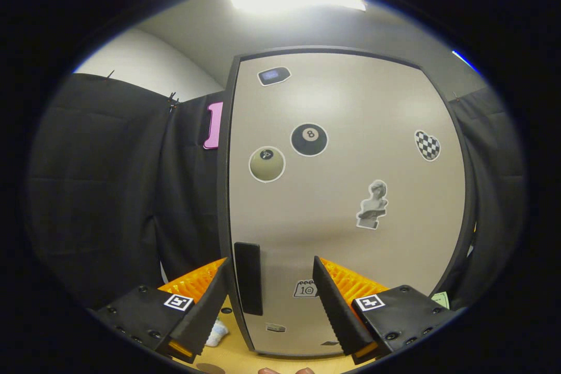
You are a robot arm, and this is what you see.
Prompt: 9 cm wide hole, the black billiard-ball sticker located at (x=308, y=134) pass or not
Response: Yes.

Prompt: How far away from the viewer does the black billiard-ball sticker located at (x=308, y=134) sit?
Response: Roughly 19.3 cm.

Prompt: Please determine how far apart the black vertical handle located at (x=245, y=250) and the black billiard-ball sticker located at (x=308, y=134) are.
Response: Roughly 17.8 cm.

